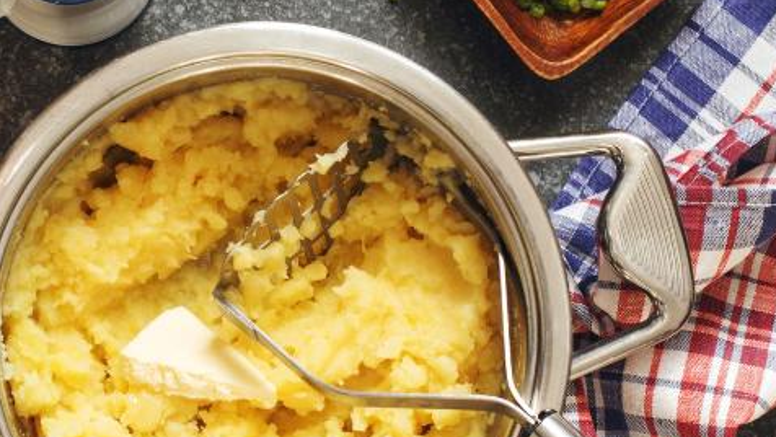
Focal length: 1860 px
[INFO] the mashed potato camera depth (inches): 29.6
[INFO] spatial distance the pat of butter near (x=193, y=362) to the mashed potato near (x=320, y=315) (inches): 2.3
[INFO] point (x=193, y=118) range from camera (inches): 28.9
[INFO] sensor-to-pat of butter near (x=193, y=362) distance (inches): 28.7
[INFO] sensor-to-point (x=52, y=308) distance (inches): 29.3
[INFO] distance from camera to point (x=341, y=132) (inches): 29.5
